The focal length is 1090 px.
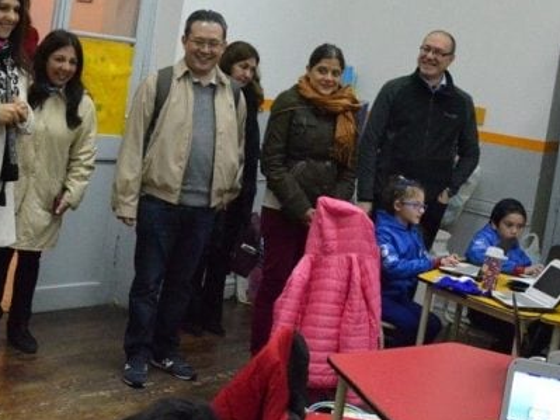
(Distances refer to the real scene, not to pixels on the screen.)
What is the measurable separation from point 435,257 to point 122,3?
210cm

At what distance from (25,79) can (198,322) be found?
1.84 metres

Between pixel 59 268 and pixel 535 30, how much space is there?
10.3ft

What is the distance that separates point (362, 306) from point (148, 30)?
254cm

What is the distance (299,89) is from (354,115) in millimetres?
336

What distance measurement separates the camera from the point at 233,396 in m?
2.63

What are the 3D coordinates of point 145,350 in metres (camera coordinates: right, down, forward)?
(-0.58, 0.61, 4.78)

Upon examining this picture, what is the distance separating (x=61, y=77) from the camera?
4730 millimetres

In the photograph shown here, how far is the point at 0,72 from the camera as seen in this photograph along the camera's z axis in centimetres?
426

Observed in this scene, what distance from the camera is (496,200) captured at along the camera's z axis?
670cm

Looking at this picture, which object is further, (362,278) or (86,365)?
(86,365)

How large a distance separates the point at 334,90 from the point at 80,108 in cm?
116

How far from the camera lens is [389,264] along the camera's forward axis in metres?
4.72

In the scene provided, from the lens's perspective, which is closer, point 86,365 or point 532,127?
point 86,365

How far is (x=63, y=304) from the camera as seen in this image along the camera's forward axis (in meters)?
5.78

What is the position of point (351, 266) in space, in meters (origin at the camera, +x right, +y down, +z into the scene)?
(0.26, 0.20, 3.91)

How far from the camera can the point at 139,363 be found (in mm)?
4747

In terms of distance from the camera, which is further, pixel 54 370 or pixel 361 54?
pixel 361 54

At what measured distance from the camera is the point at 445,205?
5.53 meters

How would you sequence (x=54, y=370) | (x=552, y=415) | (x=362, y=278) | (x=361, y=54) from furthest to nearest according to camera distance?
1. (x=361, y=54)
2. (x=54, y=370)
3. (x=362, y=278)
4. (x=552, y=415)

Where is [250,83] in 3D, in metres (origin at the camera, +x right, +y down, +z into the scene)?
(-0.14, -0.62, 5.37)

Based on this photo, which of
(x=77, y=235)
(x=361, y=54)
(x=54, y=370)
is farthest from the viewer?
(x=361, y=54)

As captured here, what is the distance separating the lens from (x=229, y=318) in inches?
243
